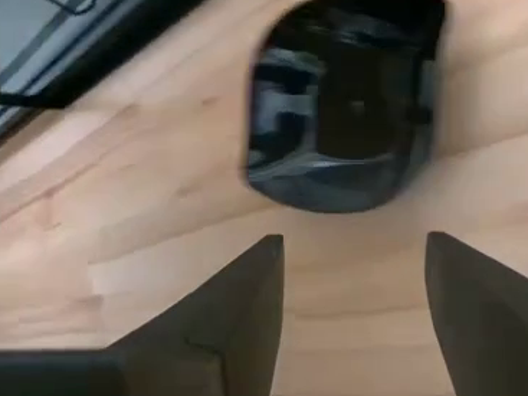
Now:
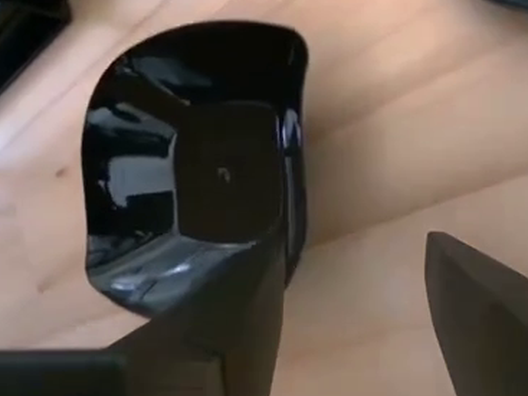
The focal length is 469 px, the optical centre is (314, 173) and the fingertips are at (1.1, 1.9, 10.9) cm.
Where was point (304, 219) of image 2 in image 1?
[429, 138]
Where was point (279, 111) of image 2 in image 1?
[416, 57]
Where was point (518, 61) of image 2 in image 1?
out of view
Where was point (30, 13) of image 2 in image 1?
out of view
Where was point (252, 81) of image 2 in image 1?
[402, 30]
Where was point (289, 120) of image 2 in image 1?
[423, 65]
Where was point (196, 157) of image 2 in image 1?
[335, 91]
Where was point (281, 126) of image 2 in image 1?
[415, 69]
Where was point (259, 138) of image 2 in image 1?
[394, 78]
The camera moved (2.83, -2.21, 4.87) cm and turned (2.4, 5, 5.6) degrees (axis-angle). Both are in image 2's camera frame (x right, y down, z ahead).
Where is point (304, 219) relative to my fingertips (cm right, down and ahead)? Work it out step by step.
In image 1: (429, 138)
Lens distortion: small
Corrected for the turn = (429, 138) rotated by (-2.4, -5, -5.6) degrees = (383, 149)
Shift in x = 383 - 304 = 79 px
Pixels from centre = 383 - 314 = 69 px
Depth = (focal length * move right - pixels from centre * move ahead) / shift = (469 * 2.83 - 69 * 4.87) / 79 = (1327.27 - 336.03) / 79 = 991.24 / 79 = 12.5 cm
Right of the camera = (x - centre x) * depth / focal length = (304 - 314) * 12.5 / 469 = -0.3 cm
Down from the camera = (y - centre y) * depth / focal length = (219 - 173) * 12.5 / 469 = 1.2 cm
From the fingertips = (right, down, depth) - fingertips = (-0.3, 1.2, 12.5) - (1.1, 1.9, 10.9) = (-1.4, -0.7, 1.6) cm
Between the fingers? no
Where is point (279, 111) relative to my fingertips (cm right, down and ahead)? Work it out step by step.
In image 1: (416, 57)
Lens distortion: small
Corrected for the turn = (416, 57) rotated by (-2.4, -5, -5.6) degrees = (363, 72)
Shift in x = 363 - 279 = 84 px
Pixels from centre = 363 - 314 = 49 px
Depth = (focal length * move right - pixels from centre * move ahead) / shift = (469 * 2.83 - 49 * 4.87) / 84 = (1327.27 - 238.63) / 84 = 1088.64 / 84 = 13.0 cm
Right of the camera = (x - centre x) * depth / focal length = (279 - 314) * 13.0 / 469 = -1.0 cm
Down from the camera = (y - centre y) * depth / focal length = (111 - 173) * 13.0 / 469 = -1.7 cm
From the fingertips = (right, down, depth) - fingertips = (-1.0, -1.7, 13.0) - (1.1, 1.9, 10.9) = (-2.1, -3.6, 2.1) cm
Between the fingers? no
